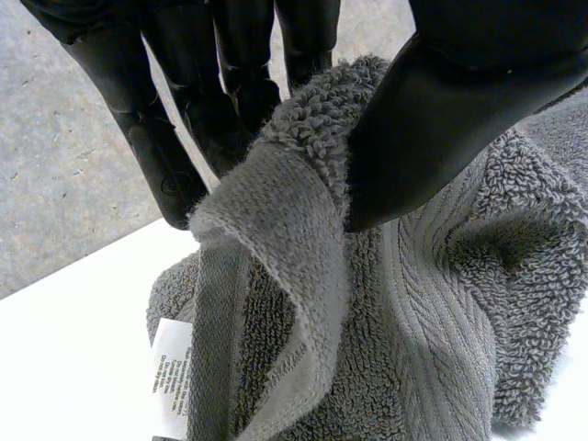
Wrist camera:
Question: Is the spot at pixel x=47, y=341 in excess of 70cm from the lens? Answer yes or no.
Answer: No

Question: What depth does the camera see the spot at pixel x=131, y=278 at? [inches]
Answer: The depth is 17.1in.

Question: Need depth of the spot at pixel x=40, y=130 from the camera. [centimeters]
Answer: Roughly 51.9cm.

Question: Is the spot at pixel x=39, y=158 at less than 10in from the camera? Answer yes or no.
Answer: No

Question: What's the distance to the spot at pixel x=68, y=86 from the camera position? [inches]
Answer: I'd say 20.8in.

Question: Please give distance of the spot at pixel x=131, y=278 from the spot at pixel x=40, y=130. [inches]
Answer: It comes to 11.0in.

